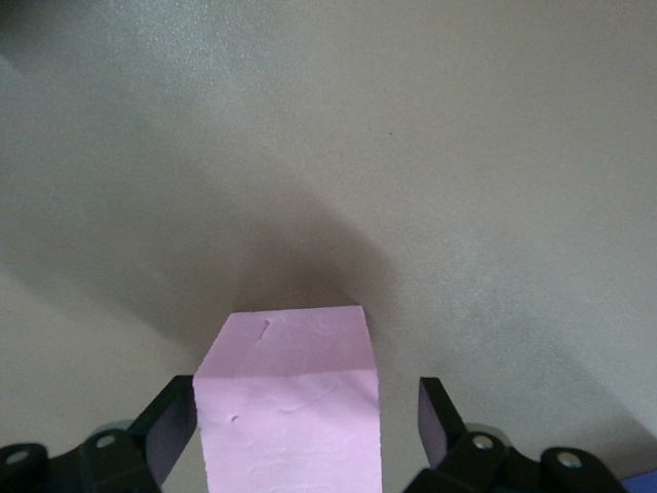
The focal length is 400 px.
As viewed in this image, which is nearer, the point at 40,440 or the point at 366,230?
the point at 366,230

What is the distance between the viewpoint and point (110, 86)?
0.167m

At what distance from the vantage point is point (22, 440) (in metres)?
0.201

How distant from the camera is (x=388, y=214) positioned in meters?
0.180

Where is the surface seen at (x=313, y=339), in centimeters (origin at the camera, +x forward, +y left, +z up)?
(15.6, 0.7, -3.5)

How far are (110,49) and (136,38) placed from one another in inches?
0.47

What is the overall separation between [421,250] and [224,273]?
9.2 cm

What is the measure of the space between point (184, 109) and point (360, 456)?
154 millimetres

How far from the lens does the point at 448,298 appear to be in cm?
18.9

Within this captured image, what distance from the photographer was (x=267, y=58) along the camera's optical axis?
6.51 inches

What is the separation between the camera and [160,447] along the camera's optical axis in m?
0.121

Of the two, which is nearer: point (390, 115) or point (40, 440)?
point (390, 115)

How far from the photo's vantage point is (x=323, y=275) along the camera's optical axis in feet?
0.608

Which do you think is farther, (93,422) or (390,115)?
(93,422)

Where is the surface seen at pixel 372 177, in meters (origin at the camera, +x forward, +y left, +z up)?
(0.176, -0.018, 0.033)

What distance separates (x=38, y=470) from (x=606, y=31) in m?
0.246

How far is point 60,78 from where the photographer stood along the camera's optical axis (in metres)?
0.166

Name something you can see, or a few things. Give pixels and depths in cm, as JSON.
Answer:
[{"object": "pink block", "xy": [288, 412], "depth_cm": 13.3}]
